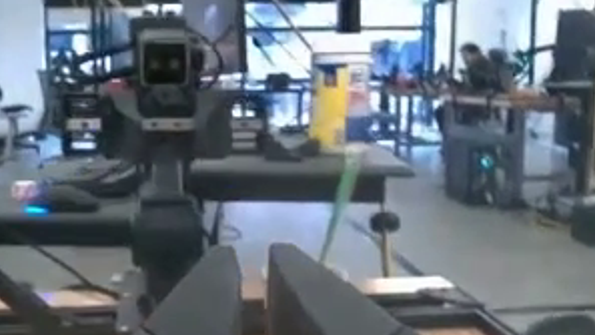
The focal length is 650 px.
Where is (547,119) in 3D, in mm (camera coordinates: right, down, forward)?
(1916, -378, 5399)

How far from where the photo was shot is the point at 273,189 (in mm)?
1061

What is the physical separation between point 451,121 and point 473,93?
0.902 feet

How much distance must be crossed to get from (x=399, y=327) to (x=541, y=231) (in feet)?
15.76

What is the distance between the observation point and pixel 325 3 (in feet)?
5.14

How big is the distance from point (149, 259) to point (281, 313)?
2.155ft

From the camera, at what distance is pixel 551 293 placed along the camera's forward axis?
3438mm

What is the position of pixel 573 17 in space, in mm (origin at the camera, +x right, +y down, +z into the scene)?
(1991, -1105, 5087)

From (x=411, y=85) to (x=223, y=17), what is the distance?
4471 millimetres

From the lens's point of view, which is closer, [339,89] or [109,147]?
[109,147]

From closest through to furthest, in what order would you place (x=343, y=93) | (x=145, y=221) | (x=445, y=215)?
(x=145, y=221) → (x=343, y=93) → (x=445, y=215)

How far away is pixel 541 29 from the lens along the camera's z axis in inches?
218.61

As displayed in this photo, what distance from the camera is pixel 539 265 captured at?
152.41 inches

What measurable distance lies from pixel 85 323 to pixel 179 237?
0.15 meters

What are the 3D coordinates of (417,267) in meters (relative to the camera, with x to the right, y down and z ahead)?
(0.655, 0.563, 3.803)

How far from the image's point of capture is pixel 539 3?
5.54 meters

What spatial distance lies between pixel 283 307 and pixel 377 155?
1097 mm

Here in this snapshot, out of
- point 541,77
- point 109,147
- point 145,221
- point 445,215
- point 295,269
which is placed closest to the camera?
point 295,269

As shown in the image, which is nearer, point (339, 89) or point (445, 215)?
point (339, 89)

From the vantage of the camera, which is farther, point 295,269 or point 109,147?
point 109,147

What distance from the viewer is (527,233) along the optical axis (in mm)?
4535

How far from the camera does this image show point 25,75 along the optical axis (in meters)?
5.16

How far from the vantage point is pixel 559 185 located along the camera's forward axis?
5125 millimetres
